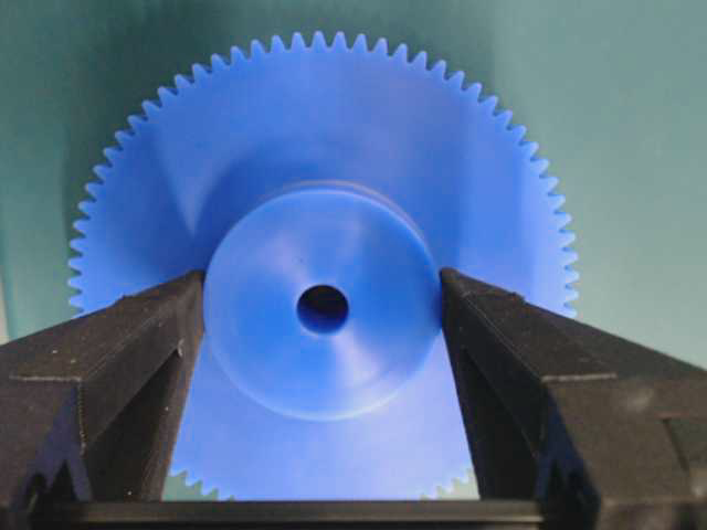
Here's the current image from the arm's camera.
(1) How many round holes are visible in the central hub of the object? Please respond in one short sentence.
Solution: There is one round hole in the hub.
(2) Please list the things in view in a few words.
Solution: Blue gear, dark gripper fingers, green surface
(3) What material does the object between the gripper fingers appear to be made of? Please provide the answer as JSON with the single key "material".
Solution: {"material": "plastic"}
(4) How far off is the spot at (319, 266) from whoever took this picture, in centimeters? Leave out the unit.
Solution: 16.1
